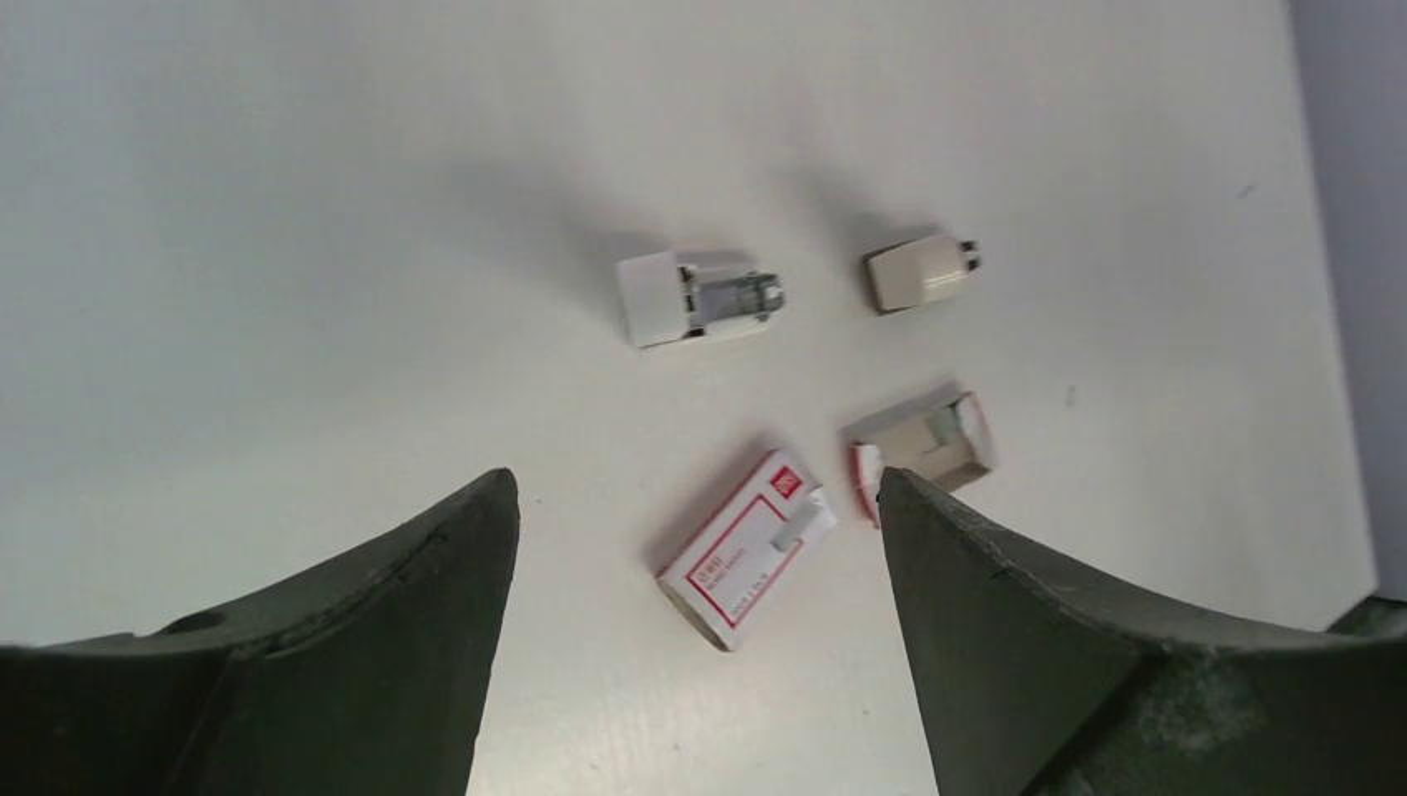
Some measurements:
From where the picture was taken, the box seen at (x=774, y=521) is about 262mm away.
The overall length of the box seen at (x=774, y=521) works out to 70mm.
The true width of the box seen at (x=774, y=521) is 36mm.
